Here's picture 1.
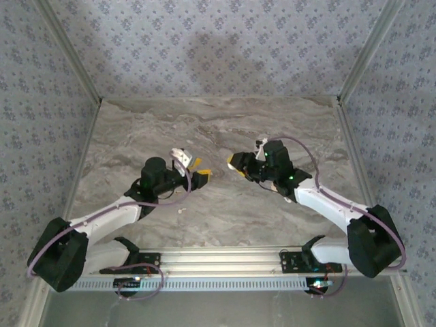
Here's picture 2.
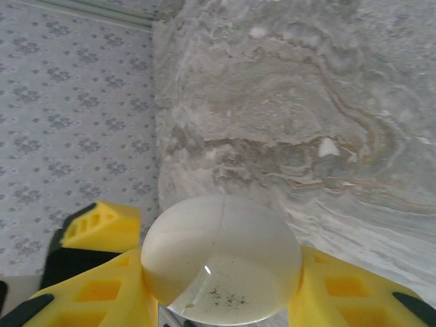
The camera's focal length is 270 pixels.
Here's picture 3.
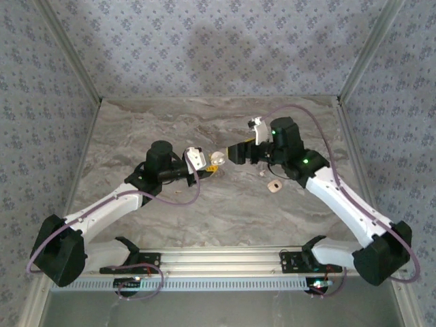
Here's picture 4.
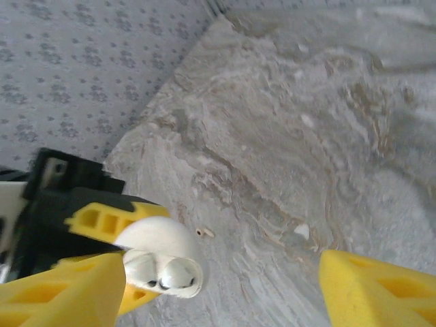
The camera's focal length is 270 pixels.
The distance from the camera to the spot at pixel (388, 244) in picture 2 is 200 mm.
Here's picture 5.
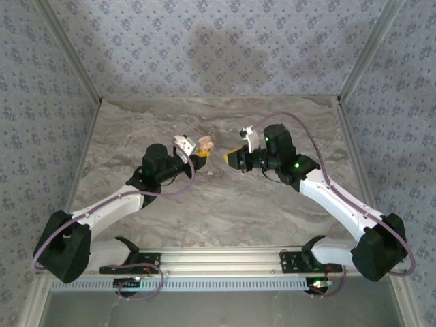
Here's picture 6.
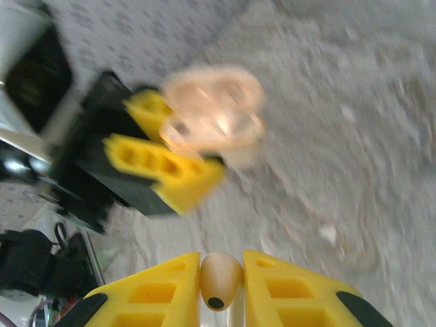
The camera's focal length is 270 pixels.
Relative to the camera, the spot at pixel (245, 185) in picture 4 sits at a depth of 427 mm.
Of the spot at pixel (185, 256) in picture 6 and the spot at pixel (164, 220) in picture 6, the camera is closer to the spot at pixel (185, 256) in picture 6.
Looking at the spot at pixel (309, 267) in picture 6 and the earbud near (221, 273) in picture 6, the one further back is the spot at pixel (309, 267) in picture 6.
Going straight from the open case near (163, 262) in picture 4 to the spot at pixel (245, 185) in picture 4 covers 304 mm.
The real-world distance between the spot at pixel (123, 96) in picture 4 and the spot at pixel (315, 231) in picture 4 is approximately 585 mm.
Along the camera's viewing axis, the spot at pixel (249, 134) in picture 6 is 128 mm out.
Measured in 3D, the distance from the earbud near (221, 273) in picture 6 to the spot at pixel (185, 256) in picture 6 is 12 mm.
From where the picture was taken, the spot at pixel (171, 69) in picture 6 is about 704 mm away.
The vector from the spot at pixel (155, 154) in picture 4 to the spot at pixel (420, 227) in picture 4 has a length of 476 mm.
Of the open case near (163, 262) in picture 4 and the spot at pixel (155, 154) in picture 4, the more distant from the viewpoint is the spot at pixel (155, 154) in picture 4.
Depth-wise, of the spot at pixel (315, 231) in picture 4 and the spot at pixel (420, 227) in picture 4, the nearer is the spot at pixel (420, 227) in picture 4.
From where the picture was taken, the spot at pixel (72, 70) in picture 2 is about 655 mm away.
